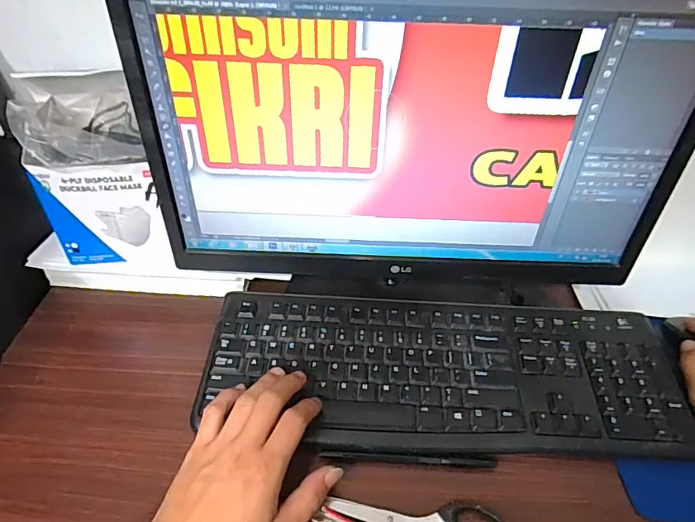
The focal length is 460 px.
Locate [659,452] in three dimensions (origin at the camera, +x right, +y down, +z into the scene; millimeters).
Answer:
(262, 161, 388)

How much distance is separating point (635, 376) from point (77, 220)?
0.557 m

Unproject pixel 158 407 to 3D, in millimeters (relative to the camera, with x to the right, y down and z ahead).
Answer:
(-187, 145, 459)

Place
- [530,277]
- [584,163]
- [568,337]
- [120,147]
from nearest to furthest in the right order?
[584,163] → [120,147] → [568,337] → [530,277]

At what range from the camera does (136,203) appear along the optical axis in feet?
1.489

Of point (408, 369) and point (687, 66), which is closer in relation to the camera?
point (687, 66)

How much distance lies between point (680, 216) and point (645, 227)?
12.13 inches

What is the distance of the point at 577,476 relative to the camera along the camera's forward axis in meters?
0.378

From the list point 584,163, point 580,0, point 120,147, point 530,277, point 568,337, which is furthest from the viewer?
point 530,277

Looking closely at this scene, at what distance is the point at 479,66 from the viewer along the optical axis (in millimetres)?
332

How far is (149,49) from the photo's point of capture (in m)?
0.330

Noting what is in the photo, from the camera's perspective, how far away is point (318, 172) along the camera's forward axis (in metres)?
0.386

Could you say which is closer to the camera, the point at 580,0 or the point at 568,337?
the point at 580,0

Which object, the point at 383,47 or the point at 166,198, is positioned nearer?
the point at 383,47

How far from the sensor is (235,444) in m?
0.342

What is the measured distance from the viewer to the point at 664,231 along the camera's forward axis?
0.658 metres

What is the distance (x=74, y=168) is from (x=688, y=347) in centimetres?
60.6

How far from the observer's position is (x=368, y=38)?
12.73 inches

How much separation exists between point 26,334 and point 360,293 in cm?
36.2

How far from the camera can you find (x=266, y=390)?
0.372m

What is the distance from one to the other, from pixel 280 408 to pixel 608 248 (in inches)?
12.83

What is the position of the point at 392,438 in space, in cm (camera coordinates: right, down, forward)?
(3.8, 15.2, 39.8)

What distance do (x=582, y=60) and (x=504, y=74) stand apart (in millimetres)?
53
